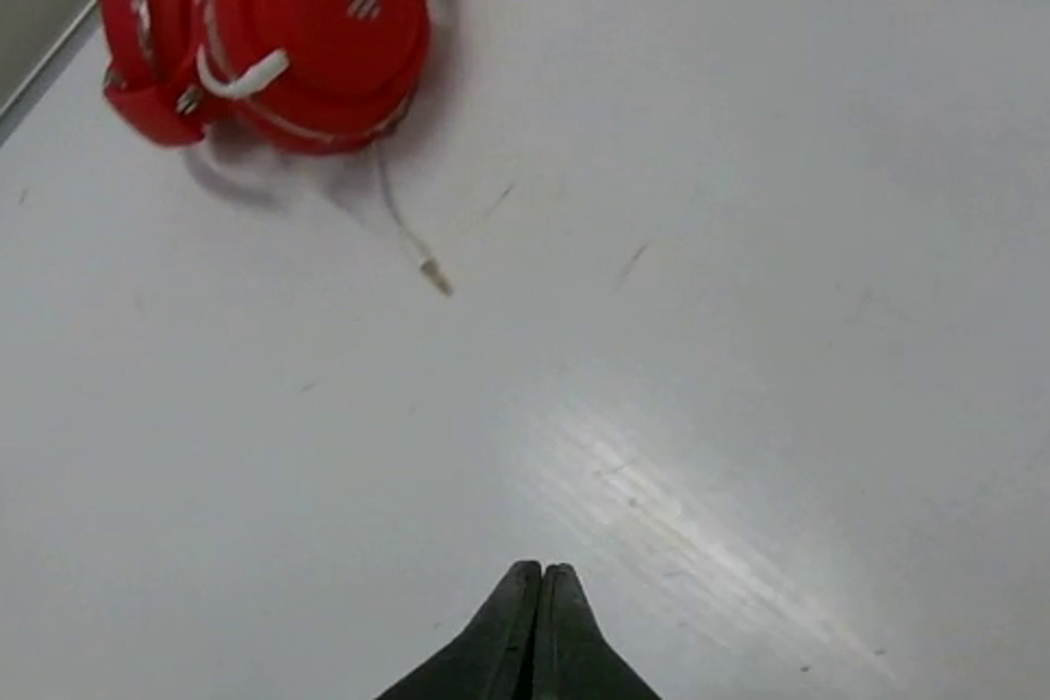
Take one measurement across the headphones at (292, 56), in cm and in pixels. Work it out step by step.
Physical size ~ 12.7 cm
Opposite edges: (111, 56), (425, 56)
Apparent size = 425 - 111 = 314 px
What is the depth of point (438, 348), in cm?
31.1
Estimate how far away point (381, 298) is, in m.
0.328
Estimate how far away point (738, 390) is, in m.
0.264
